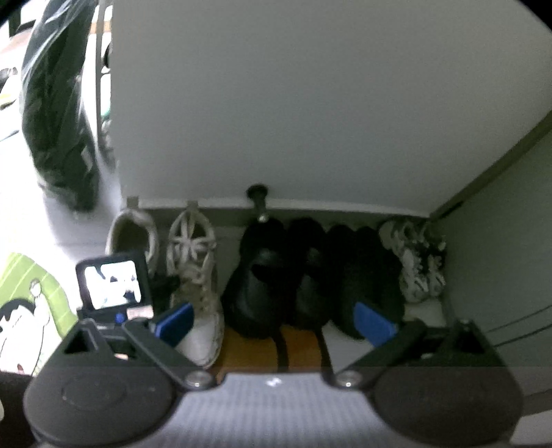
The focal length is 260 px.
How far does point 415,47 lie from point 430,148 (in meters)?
0.257

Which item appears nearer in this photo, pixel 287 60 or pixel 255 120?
pixel 287 60

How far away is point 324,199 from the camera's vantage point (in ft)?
1.853

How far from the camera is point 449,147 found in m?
0.439

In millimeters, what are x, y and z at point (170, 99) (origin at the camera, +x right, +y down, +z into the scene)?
(-132, -177, 260)

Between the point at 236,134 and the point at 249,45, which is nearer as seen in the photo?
the point at 249,45

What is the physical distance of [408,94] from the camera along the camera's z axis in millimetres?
308

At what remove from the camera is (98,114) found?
433 mm

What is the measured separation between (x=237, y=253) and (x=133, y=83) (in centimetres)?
39.1

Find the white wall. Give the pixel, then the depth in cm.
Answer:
(276, 103), 30.6 cm

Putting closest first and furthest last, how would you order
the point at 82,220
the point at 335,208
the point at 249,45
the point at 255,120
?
the point at 249,45 < the point at 255,120 < the point at 82,220 < the point at 335,208

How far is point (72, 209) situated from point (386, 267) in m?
0.734

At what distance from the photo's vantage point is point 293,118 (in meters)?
0.335

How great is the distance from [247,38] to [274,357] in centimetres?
52.0

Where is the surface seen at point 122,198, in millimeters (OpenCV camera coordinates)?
(-283, -81, 401)

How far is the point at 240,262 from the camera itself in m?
0.490

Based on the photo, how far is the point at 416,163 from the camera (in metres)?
0.483

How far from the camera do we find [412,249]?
0.623 meters
